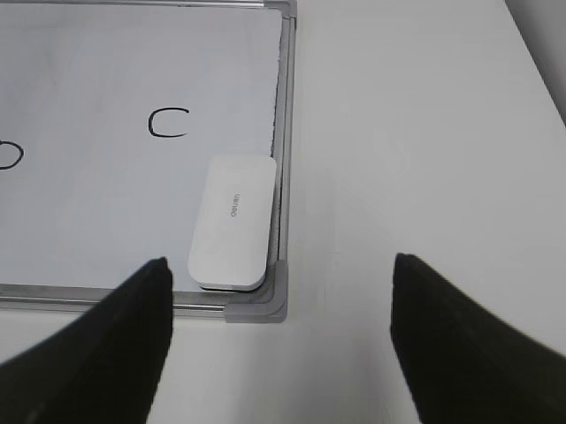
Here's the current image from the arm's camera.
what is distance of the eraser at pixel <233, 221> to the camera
35.3 centimeters
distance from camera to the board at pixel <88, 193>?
40.3 centimeters
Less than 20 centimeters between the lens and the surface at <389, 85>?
no
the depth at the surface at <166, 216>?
38.9 centimeters
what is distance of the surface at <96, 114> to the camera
46.8 centimeters
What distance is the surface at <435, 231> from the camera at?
38.7 centimeters
